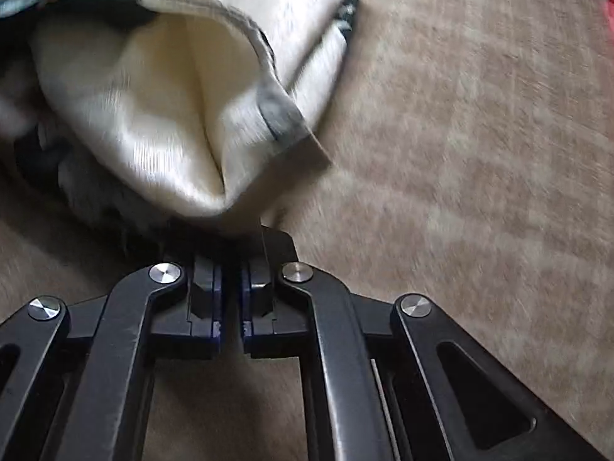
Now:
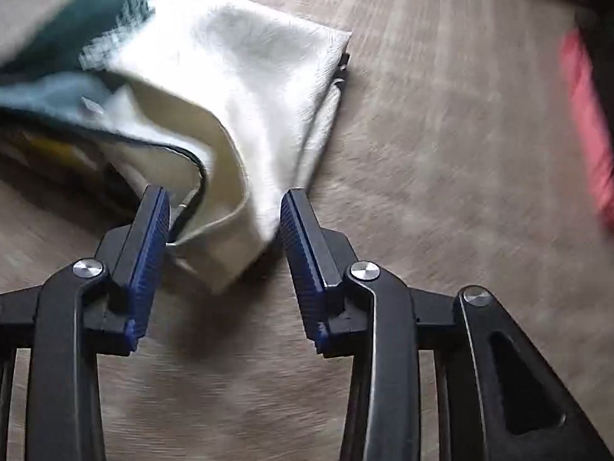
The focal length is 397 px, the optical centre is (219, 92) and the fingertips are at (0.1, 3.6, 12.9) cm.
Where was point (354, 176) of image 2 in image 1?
[363, 158]
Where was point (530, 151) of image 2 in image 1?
[583, 135]
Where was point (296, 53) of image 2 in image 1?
out of view
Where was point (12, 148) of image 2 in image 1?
out of view
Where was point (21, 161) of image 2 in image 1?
out of view
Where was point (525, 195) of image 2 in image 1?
[578, 194]
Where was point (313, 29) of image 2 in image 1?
out of view
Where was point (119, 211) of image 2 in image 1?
[27, 189]
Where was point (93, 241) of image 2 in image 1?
[11, 238]
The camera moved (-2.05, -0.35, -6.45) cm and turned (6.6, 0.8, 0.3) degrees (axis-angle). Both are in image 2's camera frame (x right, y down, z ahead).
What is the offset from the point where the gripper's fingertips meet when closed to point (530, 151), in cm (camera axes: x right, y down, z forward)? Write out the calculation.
In image 1: (583, 135)
Lens distortion: too large to triangulate
Depth ≈ 20.4 cm
Right of the camera ≈ 21.1 cm
Down from the camera ≈ 4.0 cm
Offset = (right, down, depth) - fingertips = (21.1, 4.0, 20.4) - (0.1, 3.6, 12.9) = (21.0, 0.4, 7.5) cm
Would closing now pinch that exact spot? no
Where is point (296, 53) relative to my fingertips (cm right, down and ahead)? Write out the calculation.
In image 1: out of view, so can't triangulate
Depth ≈ 27.7 cm
Right of the camera = (x - centre x) × depth / focal length = (296 - 219) × 27.7 / 397 = 5.4 cm
Down from the camera = (y - centre y) × depth / focal length = (53 - 92) × 27.7 / 397 = -2.7 cm
Offset = (right, down, depth) - fingertips = (5.4, -2.7, 27.7) - (0.1, 3.6, 12.9) = (5.3, -6.3, 14.8) cm
Would closing now pinch that exact spot? no
